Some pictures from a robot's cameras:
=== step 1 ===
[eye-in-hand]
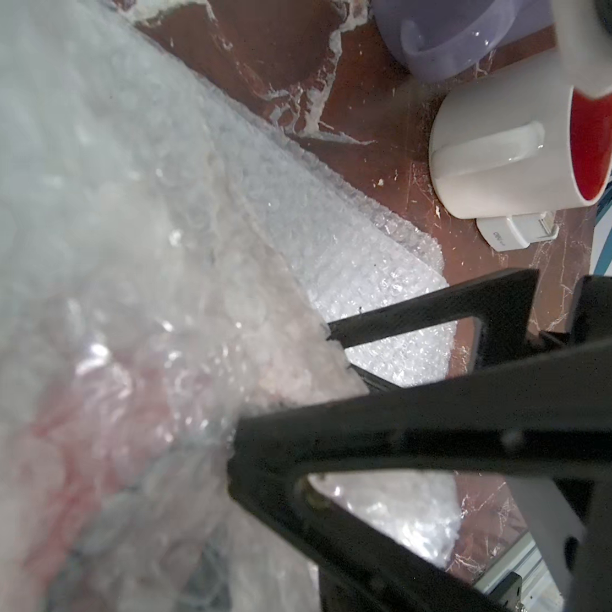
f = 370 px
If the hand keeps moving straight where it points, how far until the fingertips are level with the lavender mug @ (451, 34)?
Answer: Something like 0.140 m.
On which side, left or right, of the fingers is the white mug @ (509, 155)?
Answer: Right.
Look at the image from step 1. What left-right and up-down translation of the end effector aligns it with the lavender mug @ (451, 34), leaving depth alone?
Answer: The move is 0.079 m right and 0.123 m up.
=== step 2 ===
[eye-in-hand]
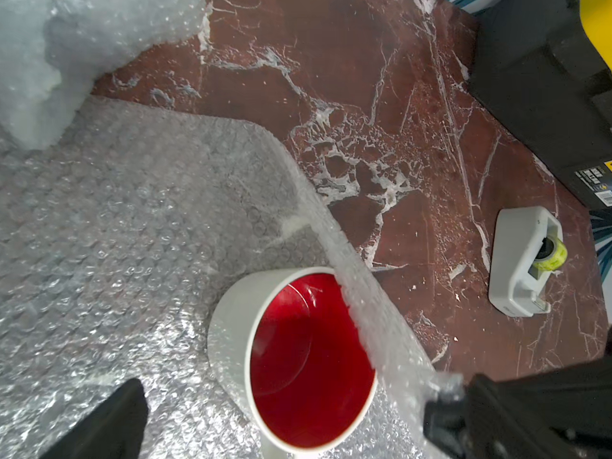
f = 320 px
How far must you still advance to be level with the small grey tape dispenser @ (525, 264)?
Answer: About 0.233 m along the axis.
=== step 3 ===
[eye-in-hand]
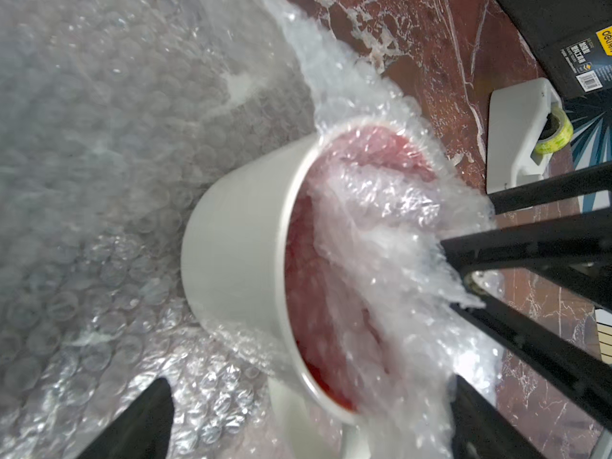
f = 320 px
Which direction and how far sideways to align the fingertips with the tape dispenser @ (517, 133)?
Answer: 0.205 m right, more or less.
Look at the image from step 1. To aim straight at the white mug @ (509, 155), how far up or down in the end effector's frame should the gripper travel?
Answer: Looks like 0.076 m up.
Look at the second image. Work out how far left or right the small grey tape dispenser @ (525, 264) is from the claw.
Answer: 0.248 m right to line up with the small grey tape dispenser @ (525, 264).
